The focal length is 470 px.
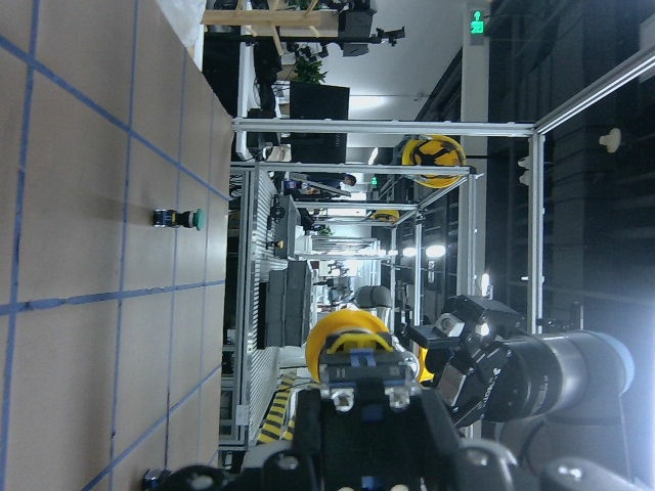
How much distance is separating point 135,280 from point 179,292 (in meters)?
0.22

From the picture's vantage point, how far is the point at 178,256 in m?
1.01

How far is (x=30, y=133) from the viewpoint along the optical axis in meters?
0.50

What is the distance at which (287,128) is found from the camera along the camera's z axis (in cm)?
145.2

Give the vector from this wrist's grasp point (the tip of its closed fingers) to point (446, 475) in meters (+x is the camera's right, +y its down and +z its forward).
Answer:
(0.016, -0.002, -0.045)

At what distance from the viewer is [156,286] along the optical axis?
0.90 m

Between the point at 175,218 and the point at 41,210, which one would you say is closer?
the point at 41,210

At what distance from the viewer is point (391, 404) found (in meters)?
0.13

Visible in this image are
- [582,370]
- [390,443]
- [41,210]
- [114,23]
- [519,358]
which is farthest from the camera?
[114,23]

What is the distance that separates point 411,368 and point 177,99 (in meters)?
0.97

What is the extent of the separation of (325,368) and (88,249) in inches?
23.71

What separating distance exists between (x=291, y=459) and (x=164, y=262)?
2.962 ft

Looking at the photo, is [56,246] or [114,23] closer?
[56,246]

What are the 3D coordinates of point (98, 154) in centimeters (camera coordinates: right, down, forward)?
(-32.7, -12.6, 66.4)

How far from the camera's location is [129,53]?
74.7 centimetres

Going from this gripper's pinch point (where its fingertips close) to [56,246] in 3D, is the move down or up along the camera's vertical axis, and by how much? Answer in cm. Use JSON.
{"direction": "up", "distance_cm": 5.7}

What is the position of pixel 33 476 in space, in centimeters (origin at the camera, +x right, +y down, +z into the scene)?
(-33.7, 26.1, 53.0)

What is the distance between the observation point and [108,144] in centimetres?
69.5

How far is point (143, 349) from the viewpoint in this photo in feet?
2.81

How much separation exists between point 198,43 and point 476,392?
112.7 cm

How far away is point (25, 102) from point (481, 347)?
512mm

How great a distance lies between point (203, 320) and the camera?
1.21 metres

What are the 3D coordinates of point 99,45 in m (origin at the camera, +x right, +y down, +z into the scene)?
(-0.321, -0.275, 0.652)

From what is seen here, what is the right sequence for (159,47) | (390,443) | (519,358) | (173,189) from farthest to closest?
(173,189) > (159,47) > (519,358) > (390,443)

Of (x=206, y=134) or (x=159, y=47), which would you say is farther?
(x=206, y=134)

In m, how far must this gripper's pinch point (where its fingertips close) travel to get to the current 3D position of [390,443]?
0.03

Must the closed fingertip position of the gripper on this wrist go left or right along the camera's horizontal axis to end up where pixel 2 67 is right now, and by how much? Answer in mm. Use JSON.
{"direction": "left", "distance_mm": 332}
